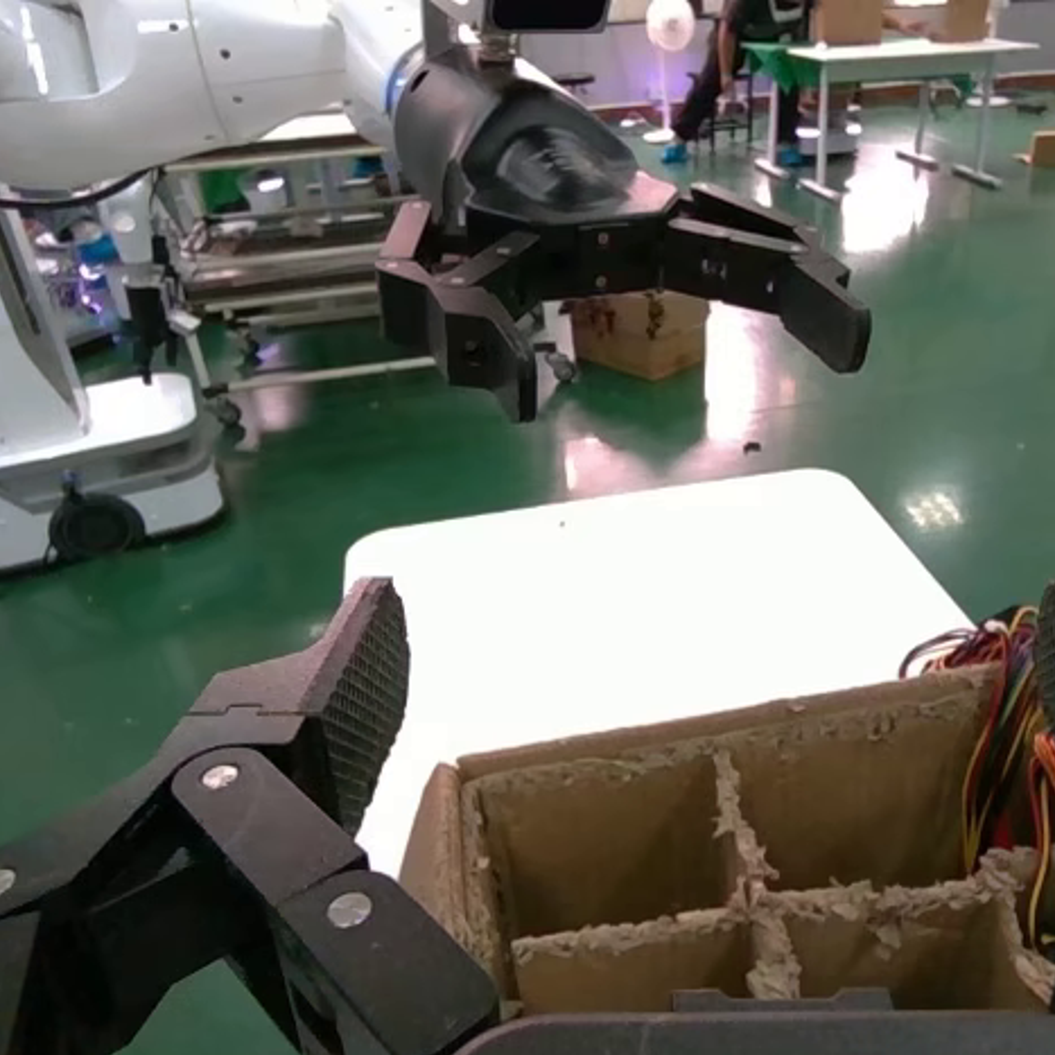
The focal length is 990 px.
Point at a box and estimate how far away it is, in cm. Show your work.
Pixel: (635, 328)
Edge pixels: (574, 335), (703, 335)
Size in pixels = 703 - 574 = 129 px
Real size: about 44.8 cm
Distance from the camera = focal length * real size / size in pixels = 990 * 44.8 / 129 = 343.8 cm
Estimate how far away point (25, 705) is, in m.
2.040
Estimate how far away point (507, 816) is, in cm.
41.5
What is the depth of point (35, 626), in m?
2.270
